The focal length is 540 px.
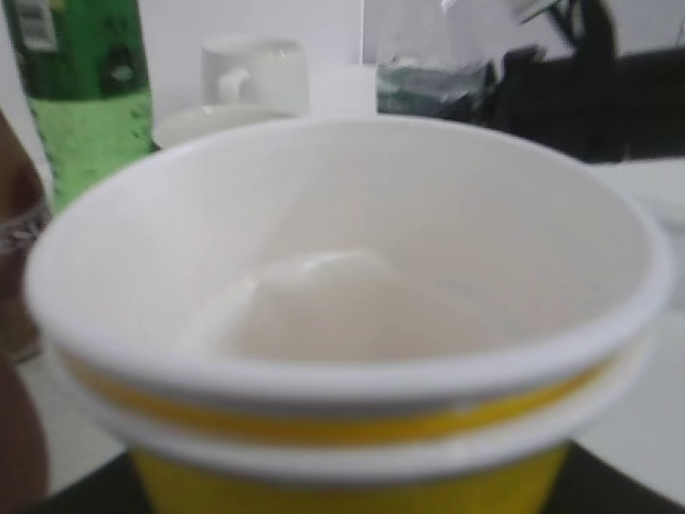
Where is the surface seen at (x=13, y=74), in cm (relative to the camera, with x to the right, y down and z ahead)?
(-24.2, -13.4, 39.8)

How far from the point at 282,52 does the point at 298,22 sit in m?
0.283

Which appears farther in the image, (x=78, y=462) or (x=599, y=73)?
(x=599, y=73)

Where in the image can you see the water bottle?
[439,86]

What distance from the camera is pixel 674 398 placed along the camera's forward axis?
0.219 m

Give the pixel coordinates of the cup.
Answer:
(340,325)

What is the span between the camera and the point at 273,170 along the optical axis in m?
0.097

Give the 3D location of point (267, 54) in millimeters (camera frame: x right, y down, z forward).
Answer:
(-56, -151, 401)

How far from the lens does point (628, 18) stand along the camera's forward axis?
58.5 centimetres

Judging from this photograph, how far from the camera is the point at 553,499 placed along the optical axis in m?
0.067

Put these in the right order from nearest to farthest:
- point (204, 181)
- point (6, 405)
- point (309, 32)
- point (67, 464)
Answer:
point (204, 181) < point (6, 405) < point (67, 464) < point (309, 32)

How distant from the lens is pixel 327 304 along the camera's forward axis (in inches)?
4.18

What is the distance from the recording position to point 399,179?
10.2 centimetres

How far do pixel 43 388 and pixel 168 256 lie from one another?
0.169 metres

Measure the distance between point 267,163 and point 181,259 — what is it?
0.023 metres

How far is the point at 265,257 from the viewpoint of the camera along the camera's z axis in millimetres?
102

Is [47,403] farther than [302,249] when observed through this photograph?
Yes

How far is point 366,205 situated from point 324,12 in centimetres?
67.1

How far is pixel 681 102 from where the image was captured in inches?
9.37

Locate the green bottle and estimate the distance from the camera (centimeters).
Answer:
(81, 98), 25.9 centimeters
